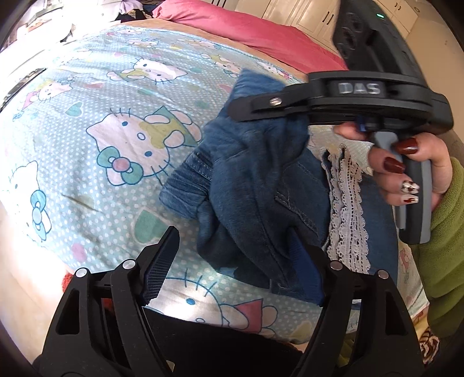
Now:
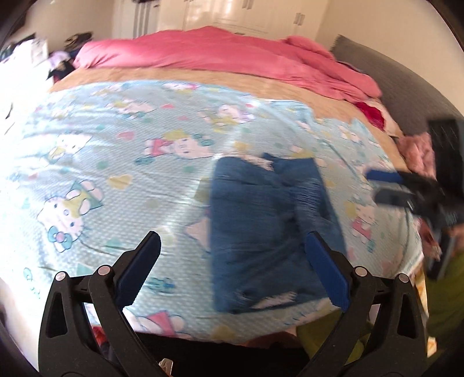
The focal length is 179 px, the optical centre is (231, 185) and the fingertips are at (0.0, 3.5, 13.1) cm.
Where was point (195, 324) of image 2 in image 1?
[286, 318]
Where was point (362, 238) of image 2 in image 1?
[403, 268]
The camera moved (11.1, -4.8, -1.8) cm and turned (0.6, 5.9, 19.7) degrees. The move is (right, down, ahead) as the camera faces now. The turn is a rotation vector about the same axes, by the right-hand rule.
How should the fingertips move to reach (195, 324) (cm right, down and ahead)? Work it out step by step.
In image 1: (286, 318)
Lens distortion: too large to triangulate
Depth ≈ 14.3 cm
Right of the camera ≈ -3.8 cm
Down from the camera ≈ 14.7 cm
From the fingertips = (right, down, depth) - fingertips = (-3.8, 14.7, 14.3) - (0.0, 3.5, 13.1) = (-3.8, 11.2, 1.2) cm
Between the fingers? no
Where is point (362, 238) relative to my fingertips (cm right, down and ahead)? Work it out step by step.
In image 1: (403, 268)
Lens distortion: too large to triangulate
Depth ≈ 23.6 cm
Right of the camera ≈ 22.3 cm
Down from the camera ≈ 9.2 cm
From the fingertips = (right, down, depth) - fingertips = (22.3, 9.2, 23.6) - (0.0, 3.5, 13.1) = (22.3, 5.7, 10.5) cm
Between the fingers? no
